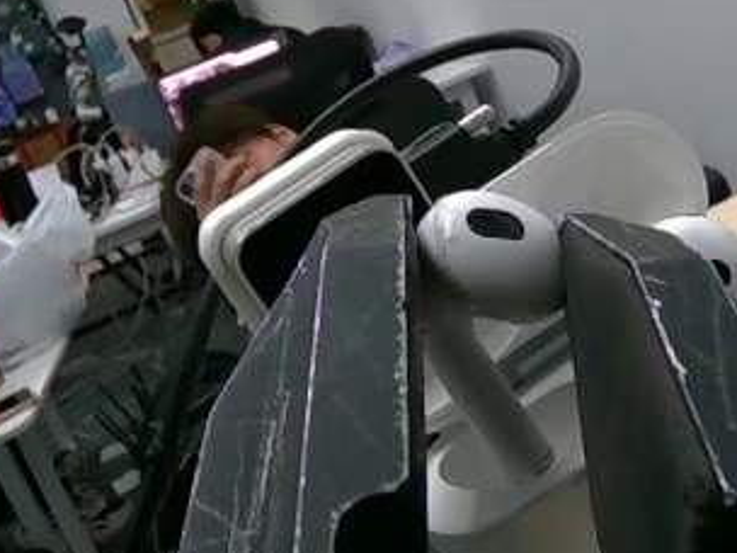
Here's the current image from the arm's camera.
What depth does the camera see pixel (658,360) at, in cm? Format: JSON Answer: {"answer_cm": 7.0}
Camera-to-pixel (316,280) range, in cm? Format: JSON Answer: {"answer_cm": 7.7}
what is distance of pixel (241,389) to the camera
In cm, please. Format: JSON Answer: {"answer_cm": 6.8}
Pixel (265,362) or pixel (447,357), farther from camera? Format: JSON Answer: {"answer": "pixel (447,357)"}
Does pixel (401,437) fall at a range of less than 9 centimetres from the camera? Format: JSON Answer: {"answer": true}
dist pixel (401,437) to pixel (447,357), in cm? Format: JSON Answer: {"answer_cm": 5.3}
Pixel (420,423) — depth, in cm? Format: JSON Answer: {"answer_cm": 6.5}
